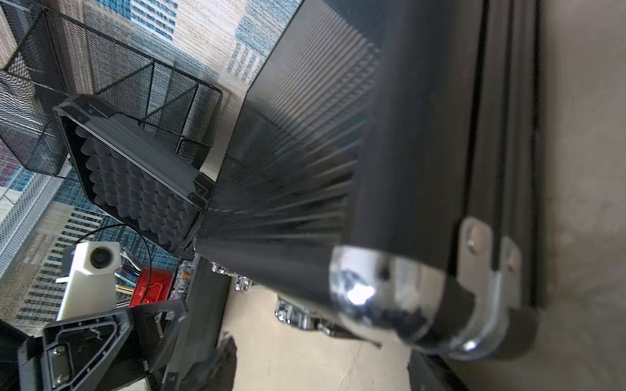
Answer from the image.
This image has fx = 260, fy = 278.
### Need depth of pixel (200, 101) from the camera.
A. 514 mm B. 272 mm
A. 514 mm

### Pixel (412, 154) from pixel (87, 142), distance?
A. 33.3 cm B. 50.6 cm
B. 50.6 cm

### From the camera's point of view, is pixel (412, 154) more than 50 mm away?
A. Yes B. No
A. Yes

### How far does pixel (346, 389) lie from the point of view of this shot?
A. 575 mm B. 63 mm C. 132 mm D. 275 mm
C. 132 mm

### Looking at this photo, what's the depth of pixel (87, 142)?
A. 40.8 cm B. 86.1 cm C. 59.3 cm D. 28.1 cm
A. 40.8 cm

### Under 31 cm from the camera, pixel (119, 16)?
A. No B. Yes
A. No

